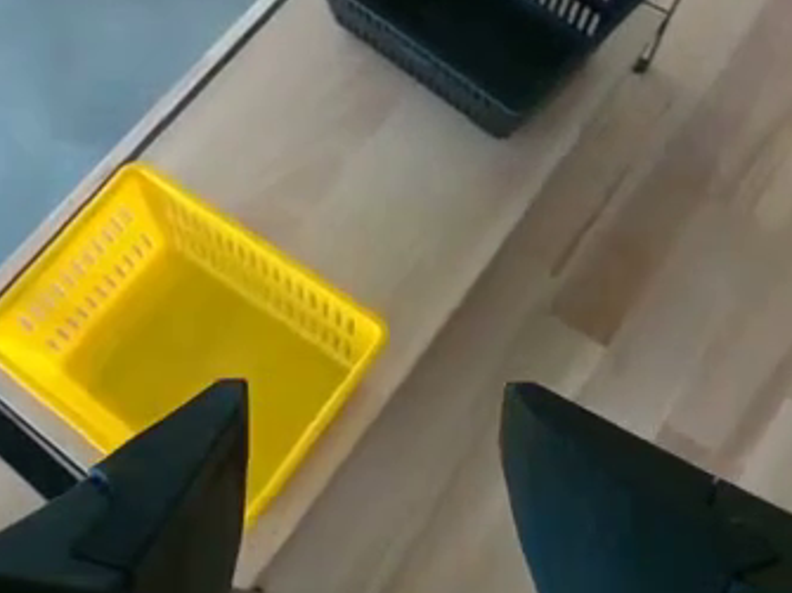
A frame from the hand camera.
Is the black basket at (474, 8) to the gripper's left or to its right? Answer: right
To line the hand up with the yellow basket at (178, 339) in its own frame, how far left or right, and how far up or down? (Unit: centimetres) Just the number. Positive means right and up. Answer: -8, -10
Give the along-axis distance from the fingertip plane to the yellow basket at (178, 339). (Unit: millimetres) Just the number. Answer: 260
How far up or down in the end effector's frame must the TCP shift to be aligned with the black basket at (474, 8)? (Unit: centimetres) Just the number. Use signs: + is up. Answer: 6
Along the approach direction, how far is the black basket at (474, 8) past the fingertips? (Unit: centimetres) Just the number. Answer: 41
